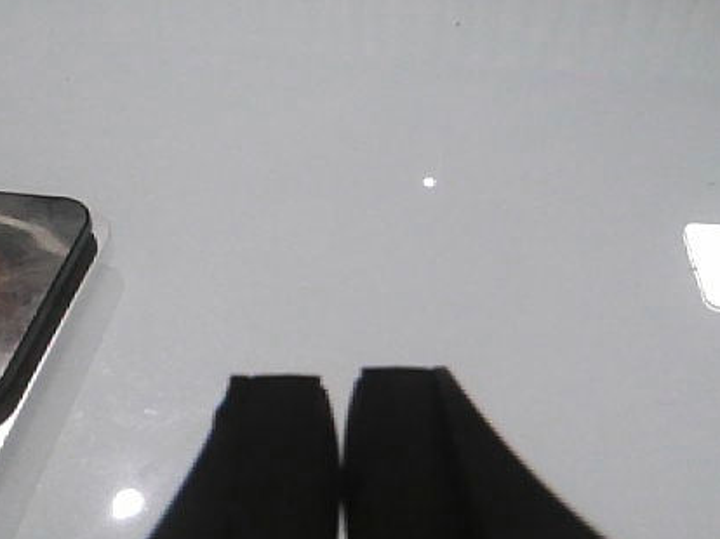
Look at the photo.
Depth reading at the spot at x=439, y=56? 67.4 centimeters
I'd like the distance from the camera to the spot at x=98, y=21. 70.0 centimeters
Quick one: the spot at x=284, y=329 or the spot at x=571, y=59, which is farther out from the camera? the spot at x=571, y=59
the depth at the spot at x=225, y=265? 48.1 centimeters
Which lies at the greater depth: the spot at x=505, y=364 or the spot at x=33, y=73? the spot at x=33, y=73
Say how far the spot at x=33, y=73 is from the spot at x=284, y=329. 33.1 centimeters
